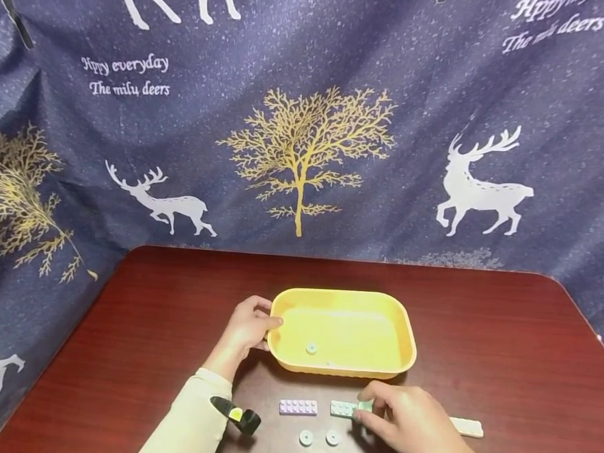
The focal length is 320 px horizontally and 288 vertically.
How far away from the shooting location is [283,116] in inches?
18.73

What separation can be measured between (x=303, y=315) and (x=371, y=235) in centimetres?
24.5

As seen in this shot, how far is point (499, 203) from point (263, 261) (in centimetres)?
50.9

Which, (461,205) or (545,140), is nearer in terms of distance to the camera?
(545,140)

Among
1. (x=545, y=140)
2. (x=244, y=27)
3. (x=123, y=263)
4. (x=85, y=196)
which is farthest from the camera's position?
(x=123, y=263)

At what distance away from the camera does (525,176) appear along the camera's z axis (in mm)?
592

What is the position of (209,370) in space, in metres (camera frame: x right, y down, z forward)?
(-0.131, 0.228, 0.445)

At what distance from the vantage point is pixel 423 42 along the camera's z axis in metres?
0.451

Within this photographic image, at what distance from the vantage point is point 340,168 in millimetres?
581

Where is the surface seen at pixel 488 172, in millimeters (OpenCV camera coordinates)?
(319, -104, 593)

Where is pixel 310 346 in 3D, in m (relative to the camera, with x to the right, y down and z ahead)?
(0.013, 0.246, 0.599)

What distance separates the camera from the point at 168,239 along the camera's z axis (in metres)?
0.776

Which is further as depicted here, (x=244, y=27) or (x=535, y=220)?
(x=535, y=220)

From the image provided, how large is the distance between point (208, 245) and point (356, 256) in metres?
0.360

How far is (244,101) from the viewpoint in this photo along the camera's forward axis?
44.8 centimetres

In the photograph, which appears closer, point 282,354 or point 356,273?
point 282,354

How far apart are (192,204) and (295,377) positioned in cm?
41.4

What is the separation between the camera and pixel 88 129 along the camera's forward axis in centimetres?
51.5

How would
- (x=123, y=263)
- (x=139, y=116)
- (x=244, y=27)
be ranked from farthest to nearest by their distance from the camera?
1. (x=123, y=263)
2. (x=139, y=116)
3. (x=244, y=27)

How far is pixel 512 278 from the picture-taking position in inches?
29.37

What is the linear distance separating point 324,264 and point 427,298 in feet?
0.783

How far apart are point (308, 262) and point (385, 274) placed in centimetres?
18.1

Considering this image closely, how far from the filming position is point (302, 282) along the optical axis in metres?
0.744
